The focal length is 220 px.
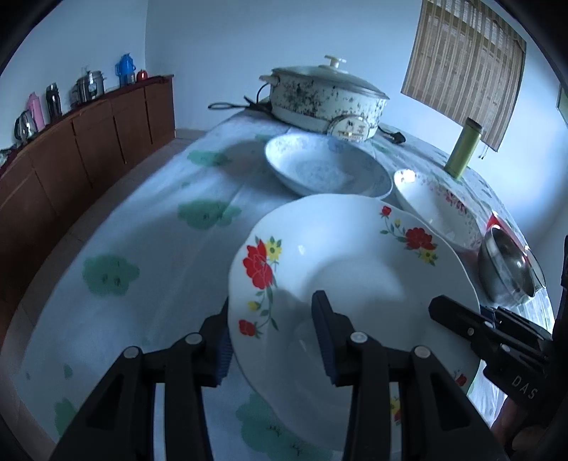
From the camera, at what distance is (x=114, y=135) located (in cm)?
126.0

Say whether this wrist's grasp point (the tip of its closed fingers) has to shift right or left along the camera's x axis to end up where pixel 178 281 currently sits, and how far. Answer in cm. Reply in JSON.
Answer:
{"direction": "left", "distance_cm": 8.0}

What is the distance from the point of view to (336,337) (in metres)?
0.080

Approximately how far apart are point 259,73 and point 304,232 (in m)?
1.956

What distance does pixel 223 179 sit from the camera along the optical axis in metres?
0.256

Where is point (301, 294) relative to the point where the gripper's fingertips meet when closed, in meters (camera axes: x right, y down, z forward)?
(0.015, -0.001, 0.006)

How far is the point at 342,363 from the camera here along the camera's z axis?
69 mm

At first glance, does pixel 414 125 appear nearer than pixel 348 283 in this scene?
No

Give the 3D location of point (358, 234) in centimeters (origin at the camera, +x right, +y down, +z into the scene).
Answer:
(6.3, -0.7, 16.4)

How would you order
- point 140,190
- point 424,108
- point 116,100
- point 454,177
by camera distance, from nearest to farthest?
point 140,190 < point 454,177 < point 116,100 < point 424,108

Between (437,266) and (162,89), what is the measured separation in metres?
2.424

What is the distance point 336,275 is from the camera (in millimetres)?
150

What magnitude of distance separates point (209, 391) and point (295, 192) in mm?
222

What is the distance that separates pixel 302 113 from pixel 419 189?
0.265 meters

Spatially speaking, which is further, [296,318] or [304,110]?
[304,110]

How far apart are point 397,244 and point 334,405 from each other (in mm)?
131

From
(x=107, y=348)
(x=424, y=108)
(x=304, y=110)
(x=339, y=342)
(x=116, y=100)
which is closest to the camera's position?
(x=339, y=342)

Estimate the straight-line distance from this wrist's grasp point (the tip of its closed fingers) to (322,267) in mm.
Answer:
43

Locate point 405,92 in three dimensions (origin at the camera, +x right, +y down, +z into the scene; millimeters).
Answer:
(1056, -1245, 1232)

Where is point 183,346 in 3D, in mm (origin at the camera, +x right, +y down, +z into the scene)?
(-37, 40, 72)

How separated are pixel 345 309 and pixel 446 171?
59.6 cm

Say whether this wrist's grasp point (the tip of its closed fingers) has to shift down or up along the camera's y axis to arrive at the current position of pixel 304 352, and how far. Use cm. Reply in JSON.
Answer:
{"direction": "down", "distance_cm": 2.8}

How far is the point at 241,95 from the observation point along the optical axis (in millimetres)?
1643

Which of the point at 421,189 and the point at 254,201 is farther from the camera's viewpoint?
the point at 421,189

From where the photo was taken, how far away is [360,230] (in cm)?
16.4

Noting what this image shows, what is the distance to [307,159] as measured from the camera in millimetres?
303

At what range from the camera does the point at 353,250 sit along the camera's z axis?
16.3 centimetres
